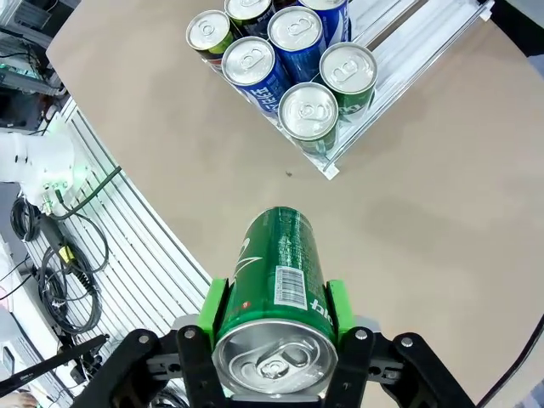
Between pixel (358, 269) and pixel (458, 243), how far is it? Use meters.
About 0.144 meters, straight-line.

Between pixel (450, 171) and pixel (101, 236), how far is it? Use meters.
About 0.704 meters, straight-line.

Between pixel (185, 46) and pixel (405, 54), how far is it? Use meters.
About 0.331 meters, straight-line.

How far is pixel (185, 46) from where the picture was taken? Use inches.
16.7 inches from the camera.

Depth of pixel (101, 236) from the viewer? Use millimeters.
Roughly 641 millimeters.

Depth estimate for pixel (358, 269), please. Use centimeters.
Approximately 39.1 centimeters.

